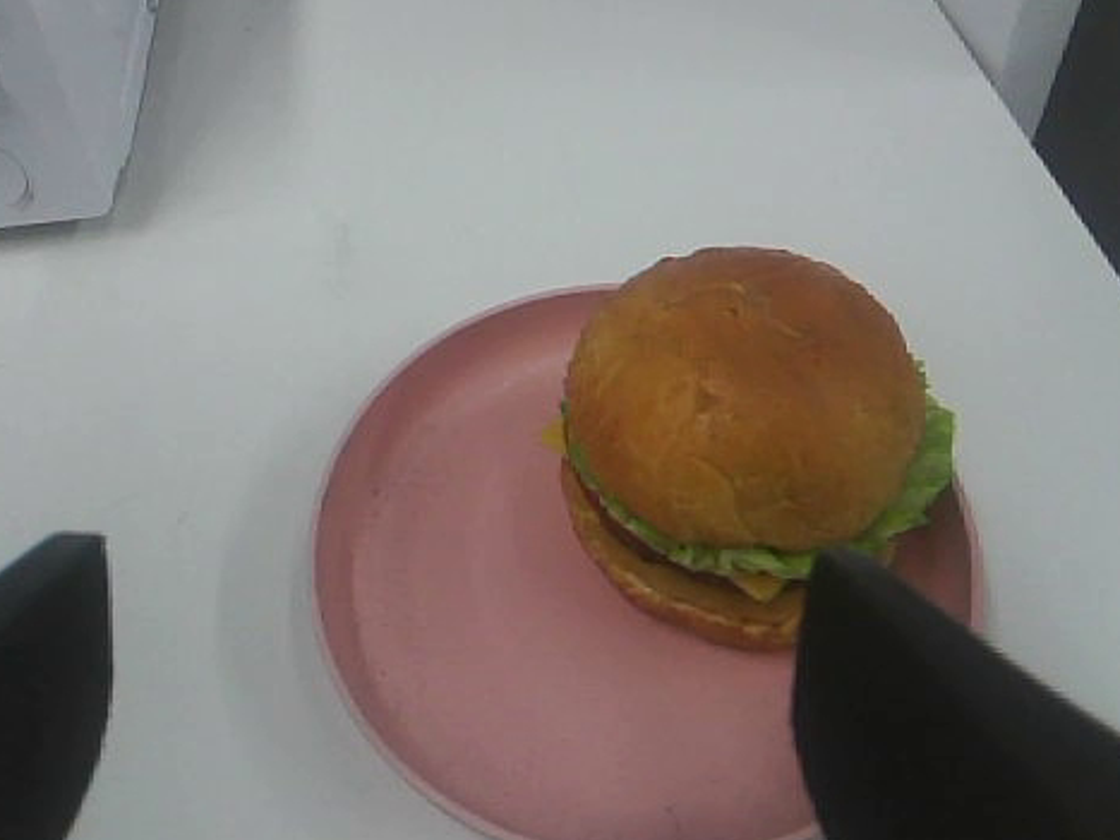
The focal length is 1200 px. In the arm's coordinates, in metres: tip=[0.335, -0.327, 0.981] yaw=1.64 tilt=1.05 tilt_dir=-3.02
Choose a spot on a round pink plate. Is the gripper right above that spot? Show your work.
Round pink plate: at (420, 505)
Where the gripper would land: below the image
Offset right in the image ~ -0.028 m
Offset up in the image ~ 0.155 m
Image right, in the arm's axes = (cos(yaw), sin(yaw)) = (cos(1.64), sin(1.64)) = (-0.069, 0.998)
Image up, in the arm's axes = (-sin(yaw), cos(yaw)) = (-0.998, -0.069)
Move = offset right * image right + offset up * image up = -0.028 * (-0.069, 0.998) + 0.155 * (-0.998, -0.069) = (-0.153, -0.039) m
New position = tip + move = (0.335, -0.327) + (-0.153, -0.039) = (0.182, -0.366) m
Length of the move = sqrt((-0.153)**2 + (-0.039)**2) = 0.158 m
Lined up (within 0.02 m)? 0.158 >= 0.02, so no
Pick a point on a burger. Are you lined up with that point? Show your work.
Burger: at (742, 406)
Where the gripper would land: below the image
Offset right in the image ~ 0.065 m
Offset up in the image ~ 0.128 m
Image right, in the arm's axes = (cos(yaw), sin(yaw)) = (cos(1.64), sin(1.64)) = (-0.069, 0.998)
Image up, in the arm's axes = (-sin(yaw), cos(yaw)) = (-0.998, -0.069)
Move = offset right * image right + offset up * image up = 0.065 * (-0.069, 0.998) + 0.128 * (-0.998, -0.069) = (-0.132, 0.056) m
New position = tip + move = (0.335, -0.327) + (-0.132, 0.056) = (0.203, -0.271) m
Length of the move = sqrt((-0.132)**2 + 0.056**2) = 0.143 m
Lined up (within 0.02 m)? 0.143 >= 0.02, so no
